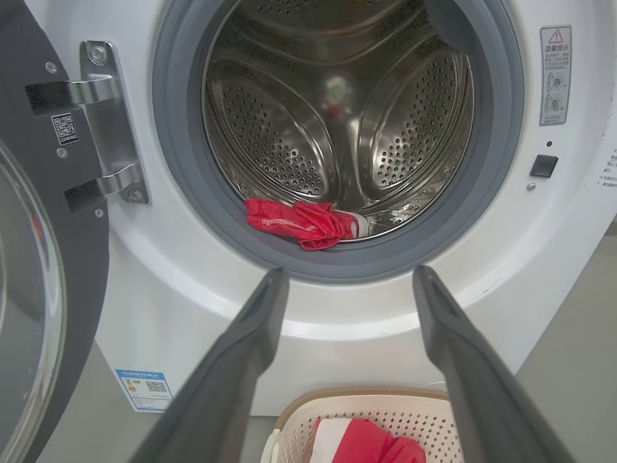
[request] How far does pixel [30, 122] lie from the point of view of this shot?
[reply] The camera is 21.8 cm from pixel [30, 122].
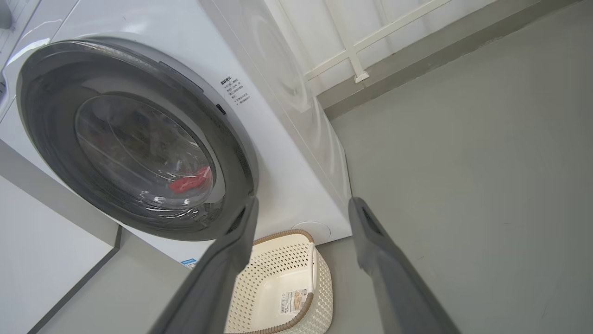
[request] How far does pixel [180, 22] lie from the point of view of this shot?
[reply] The camera is 33.3 cm from pixel [180, 22].
